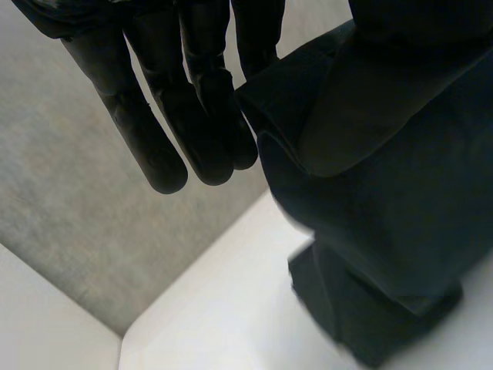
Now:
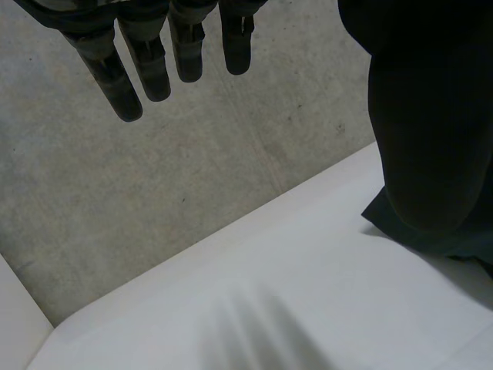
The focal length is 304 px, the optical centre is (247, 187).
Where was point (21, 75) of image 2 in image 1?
[31, 136]
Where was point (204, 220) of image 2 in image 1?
[220, 217]
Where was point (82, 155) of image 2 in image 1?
[103, 191]
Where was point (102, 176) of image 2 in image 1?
[125, 204]
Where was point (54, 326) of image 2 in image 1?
[122, 336]
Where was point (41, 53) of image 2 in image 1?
[42, 112]
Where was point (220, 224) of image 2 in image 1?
[234, 218]
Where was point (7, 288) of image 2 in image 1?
[77, 317]
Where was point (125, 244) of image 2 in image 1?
[160, 255]
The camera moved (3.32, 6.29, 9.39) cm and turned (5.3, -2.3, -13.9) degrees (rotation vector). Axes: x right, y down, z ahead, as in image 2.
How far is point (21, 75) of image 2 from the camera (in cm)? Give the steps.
Same point in image 1: (31, 136)
Lens distortion: small
Corrected for the turn = (31, 136) rotated by (-5.3, 2.3, 13.9) degrees = (67, 119)
Parallax in x = 67 − 21 = 46 px
Pixels from centre = 67 − 247 = -180 px
Depth = (focal length × move right − pixels from centre × move ahead) / parallax = (304 × 3.32 − (-180) × 9.39) / 46 = (1009.28 − (-1690.2)) / 46 = 2699.48 / 46 = 58.7 cm
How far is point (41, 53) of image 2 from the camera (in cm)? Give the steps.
Same point in image 1: (42, 112)
Lens distortion: small
Corrected for the turn = (42, 112) rotated by (-5.3, 2.3, 13.9) degrees = (83, 99)
Parallax in y = 99 − 53 = 46 px
Pixels from centre = 99 − 187 = -88 px
Depth = (focal length × move down − pixels from centre × move ahead) / parallax = (304 × 6.29 − (-88) × 9.39) / 46 = (1912.16 − (-826.32)) / 46 = 2738.48 / 46 = 59.5 cm
